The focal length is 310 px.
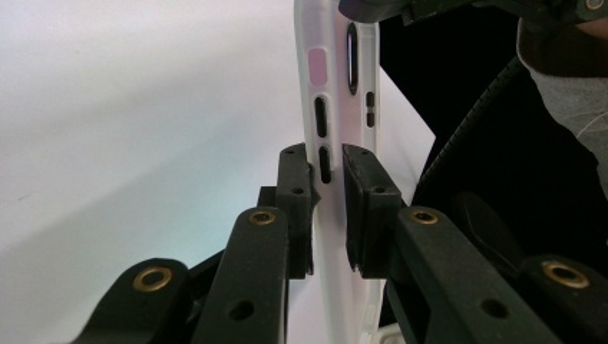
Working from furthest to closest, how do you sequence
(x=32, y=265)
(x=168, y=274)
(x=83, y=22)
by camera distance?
(x=83, y=22) > (x=32, y=265) > (x=168, y=274)

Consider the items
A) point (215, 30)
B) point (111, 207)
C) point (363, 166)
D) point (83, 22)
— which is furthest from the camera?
point (215, 30)

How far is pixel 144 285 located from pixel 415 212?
6.2 centimetres

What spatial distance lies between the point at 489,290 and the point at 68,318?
153 mm

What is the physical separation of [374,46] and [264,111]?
0.457 ft

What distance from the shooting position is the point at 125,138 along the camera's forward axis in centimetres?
17.5

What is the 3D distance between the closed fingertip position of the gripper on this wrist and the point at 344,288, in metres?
0.04

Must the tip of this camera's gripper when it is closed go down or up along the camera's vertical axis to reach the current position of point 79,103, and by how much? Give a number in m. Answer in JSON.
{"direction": "up", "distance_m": 0.038}

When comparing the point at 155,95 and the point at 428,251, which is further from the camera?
the point at 155,95

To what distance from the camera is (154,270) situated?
61 millimetres

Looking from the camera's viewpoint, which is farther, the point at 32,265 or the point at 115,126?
the point at 115,126

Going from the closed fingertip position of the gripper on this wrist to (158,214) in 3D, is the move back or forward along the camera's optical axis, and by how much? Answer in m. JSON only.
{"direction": "forward", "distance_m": 0.057}

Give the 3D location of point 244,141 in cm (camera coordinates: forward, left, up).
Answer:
(23.4, 4.4, 2.3)

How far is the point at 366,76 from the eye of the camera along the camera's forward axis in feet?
0.47

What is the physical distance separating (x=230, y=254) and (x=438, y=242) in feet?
0.14

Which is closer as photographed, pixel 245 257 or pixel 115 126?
pixel 245 257

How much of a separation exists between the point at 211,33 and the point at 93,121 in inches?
5.29

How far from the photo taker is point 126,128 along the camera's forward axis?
0.18 metres

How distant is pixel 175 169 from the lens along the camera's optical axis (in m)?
0.19

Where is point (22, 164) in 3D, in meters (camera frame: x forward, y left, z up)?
(0.138, 0.126, 0.004)

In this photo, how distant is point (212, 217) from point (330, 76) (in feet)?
0.42

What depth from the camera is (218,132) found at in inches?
8.71

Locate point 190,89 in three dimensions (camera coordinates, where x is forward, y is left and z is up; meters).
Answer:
(0.220, 0.080, 0.058)

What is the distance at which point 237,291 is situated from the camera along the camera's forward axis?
0.05 metres

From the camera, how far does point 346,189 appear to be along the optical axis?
0.330 ft

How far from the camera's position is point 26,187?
0.14 metres

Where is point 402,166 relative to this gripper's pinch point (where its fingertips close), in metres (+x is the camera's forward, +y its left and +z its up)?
(0.279, -0.114, 0.008)
